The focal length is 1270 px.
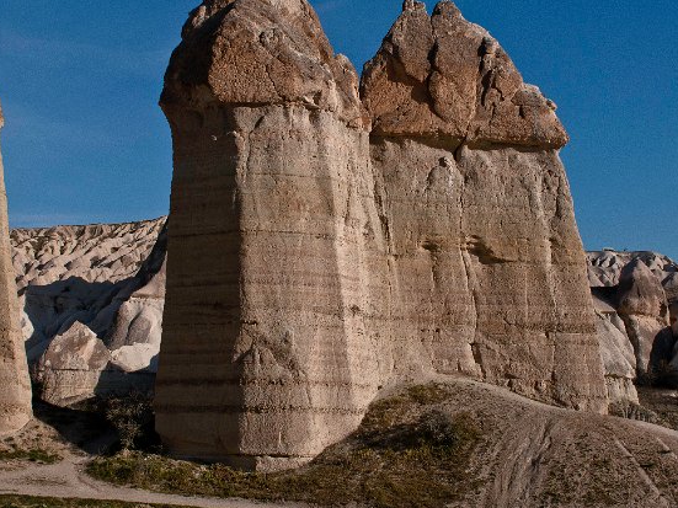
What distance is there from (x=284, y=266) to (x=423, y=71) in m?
7.39

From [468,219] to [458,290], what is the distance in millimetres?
1708

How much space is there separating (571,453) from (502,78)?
33.8 ft

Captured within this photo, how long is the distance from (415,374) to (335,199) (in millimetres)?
4776

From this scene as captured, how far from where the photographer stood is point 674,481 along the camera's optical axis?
22686mm

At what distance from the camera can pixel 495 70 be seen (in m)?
30.2

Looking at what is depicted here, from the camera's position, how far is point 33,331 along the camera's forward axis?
55490 millimetres

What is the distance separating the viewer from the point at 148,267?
52.1 m

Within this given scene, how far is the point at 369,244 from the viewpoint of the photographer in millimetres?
28071

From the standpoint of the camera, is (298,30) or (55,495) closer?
(55,495)

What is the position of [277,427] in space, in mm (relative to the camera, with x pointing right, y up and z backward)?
(-1134, -3201, -23630)

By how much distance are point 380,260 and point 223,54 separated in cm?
619

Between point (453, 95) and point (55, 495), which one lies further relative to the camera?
point (453, 95)

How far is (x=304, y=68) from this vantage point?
83.1 feet

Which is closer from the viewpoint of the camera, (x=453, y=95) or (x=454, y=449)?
(x=454, y=449)

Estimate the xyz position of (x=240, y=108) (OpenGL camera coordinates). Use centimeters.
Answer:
(-194, 286, -2507)

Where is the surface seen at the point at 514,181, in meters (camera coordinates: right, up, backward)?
(4.17, 1.72, -30.08)

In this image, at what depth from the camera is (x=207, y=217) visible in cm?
2499

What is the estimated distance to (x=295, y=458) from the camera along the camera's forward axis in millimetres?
23618

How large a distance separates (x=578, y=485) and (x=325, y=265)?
646 cm

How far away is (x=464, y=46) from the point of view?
30.2 meters
